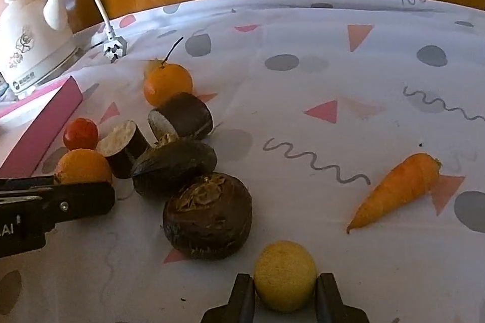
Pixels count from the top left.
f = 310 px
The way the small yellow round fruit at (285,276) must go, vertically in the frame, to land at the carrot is up.
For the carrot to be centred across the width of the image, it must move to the left.
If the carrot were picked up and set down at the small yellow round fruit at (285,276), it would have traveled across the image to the left.
